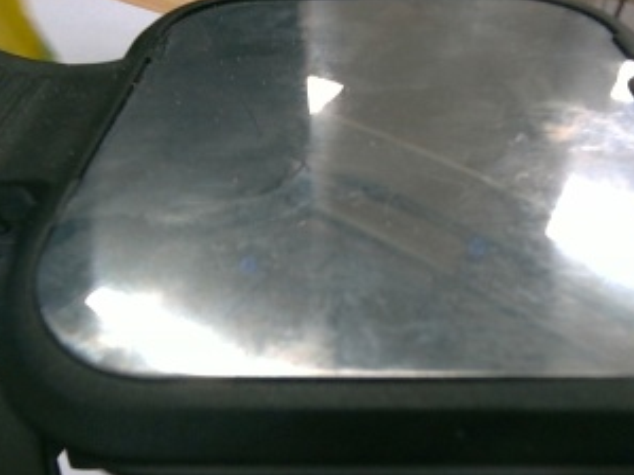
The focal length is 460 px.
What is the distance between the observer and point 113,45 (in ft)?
1.280

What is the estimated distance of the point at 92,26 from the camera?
418 millimetres

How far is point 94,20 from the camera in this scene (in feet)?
1.405

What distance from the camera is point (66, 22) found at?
1.414 ft

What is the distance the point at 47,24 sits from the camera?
43.0 centimetres

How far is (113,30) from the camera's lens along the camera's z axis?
40.8 centimetres

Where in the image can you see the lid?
[393, 196]
